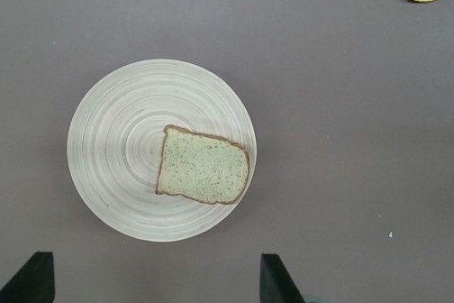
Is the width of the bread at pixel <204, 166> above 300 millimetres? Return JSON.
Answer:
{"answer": false}
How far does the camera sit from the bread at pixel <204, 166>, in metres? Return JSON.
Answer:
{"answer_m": 0.549}
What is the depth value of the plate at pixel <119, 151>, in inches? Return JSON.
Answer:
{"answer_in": 22.5}
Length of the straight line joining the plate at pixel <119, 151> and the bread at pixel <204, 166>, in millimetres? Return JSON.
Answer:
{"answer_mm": 140}
